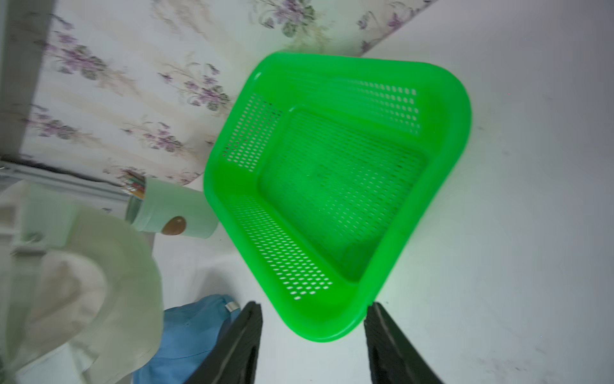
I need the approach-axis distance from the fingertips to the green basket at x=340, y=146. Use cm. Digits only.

28.2

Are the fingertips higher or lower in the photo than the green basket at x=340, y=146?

lower

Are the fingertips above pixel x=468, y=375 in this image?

yes

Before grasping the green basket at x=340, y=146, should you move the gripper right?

yes

